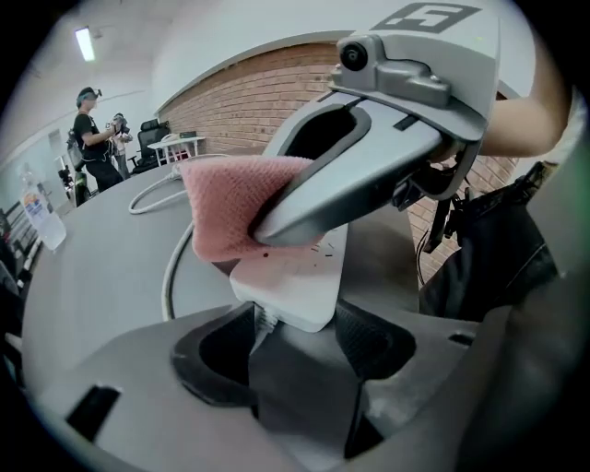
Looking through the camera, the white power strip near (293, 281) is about 10.5 cm away.
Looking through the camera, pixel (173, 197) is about 21.2 cm away.
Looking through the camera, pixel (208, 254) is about 8.1 cm away.
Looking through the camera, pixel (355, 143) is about 6.8 cm away.
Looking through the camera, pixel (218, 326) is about 3.8 cm away.
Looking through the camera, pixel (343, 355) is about 8.8 cm away.
